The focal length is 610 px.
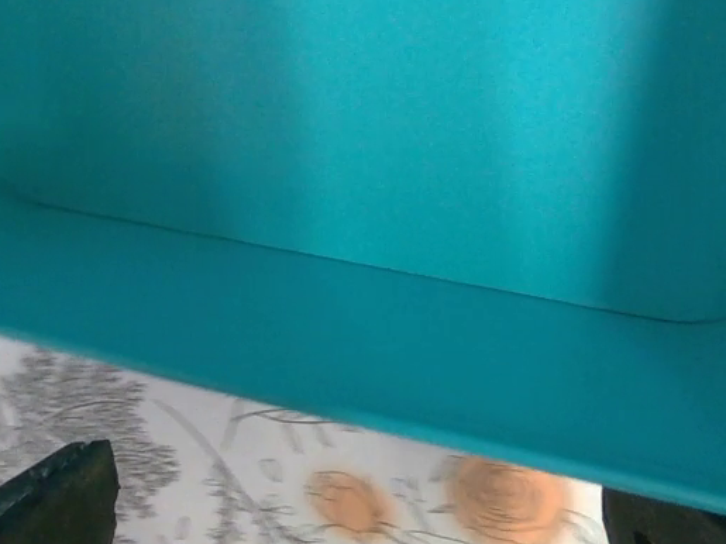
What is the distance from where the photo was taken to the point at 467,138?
116 mm

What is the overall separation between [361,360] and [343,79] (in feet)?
0.18

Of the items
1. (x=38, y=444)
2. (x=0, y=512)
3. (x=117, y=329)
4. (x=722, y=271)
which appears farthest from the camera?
(x=38, y=444)

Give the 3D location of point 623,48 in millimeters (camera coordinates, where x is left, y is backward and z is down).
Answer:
(-45, -105, -38)

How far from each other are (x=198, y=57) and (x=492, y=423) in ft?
0.30

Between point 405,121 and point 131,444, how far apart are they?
4.59 inches

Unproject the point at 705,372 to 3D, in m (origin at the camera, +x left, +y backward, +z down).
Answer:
(-0.056, -0.102, 0.016)

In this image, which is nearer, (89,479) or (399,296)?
(89,479)

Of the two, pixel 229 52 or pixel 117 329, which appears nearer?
pixel 117 329

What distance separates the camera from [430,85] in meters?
0.11

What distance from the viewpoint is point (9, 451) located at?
0.18 meters

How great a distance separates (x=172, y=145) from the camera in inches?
5.12

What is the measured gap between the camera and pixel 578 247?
118 millimetres

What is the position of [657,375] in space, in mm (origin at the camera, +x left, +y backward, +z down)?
(-47, -100, 17)

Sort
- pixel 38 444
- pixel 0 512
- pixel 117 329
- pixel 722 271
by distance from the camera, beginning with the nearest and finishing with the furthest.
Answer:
pixel 0 512 → pixel 117 329 → pixel 722 271 → pixel 38 444

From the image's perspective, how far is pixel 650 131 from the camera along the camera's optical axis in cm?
10.8

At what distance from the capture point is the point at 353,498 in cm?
15.4

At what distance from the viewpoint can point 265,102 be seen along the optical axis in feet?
0.40

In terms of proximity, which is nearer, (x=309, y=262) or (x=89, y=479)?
(x=89, y=479)

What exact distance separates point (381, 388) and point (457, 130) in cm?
5.4

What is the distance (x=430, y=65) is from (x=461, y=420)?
0.07m

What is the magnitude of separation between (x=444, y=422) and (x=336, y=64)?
7.2 cm

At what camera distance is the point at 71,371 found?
16.5 centimetres
